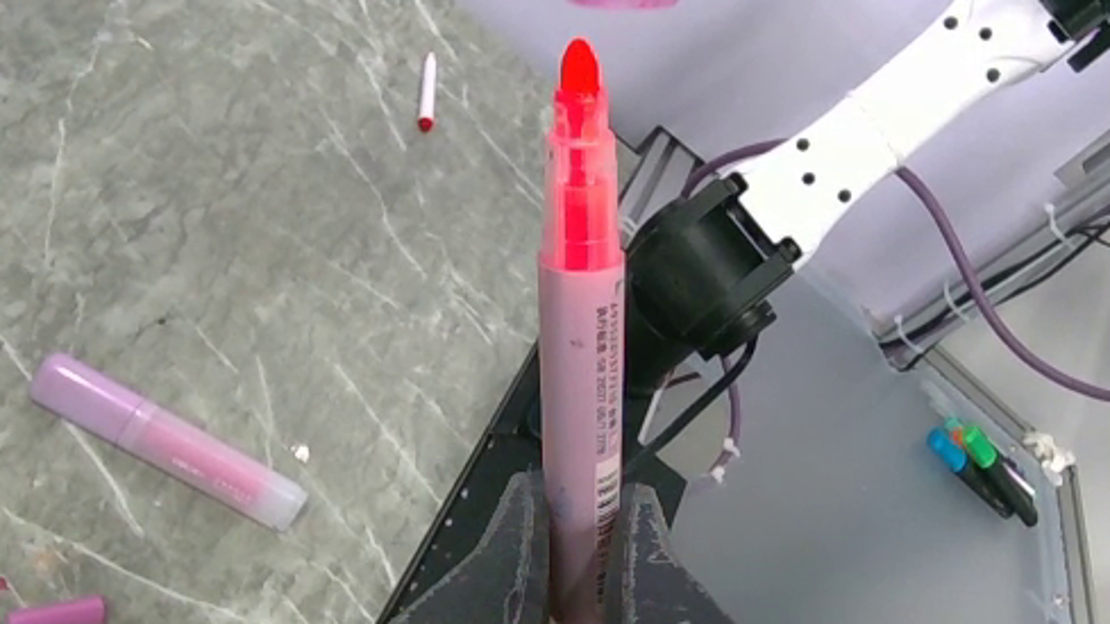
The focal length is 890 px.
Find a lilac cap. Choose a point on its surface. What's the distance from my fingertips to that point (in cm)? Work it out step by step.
Where the fingertips would meet: at (597, 501), depth ≈ 14.9 cm
Lilac cap: at (69, 389), depth ≈ 36.0 cm
Ahead = object depth - fingertip depth = 36.0 - 14.9 = 21.1 cm
Right of the fingertips ≈ -22.5 cm
Down from the fingertips ≈ -2.1 cm
Total distance = sqrt(ahead^2 + right^2 + down^2) = sqrt(21.1^2 + (-22.5)^2 + (-2.1)^2) = 30.9 cm
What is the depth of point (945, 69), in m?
0.460
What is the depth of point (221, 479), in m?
0.381
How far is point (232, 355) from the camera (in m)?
0.431
